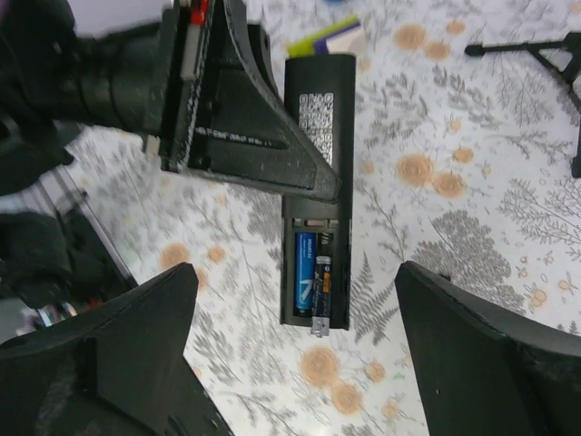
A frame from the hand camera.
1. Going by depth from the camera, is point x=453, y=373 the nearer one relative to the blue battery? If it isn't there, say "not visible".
yes
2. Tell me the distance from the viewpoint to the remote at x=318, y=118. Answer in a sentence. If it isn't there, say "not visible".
By my estimate, the remote at x=318, y=118 is 0.211 m from the camera.
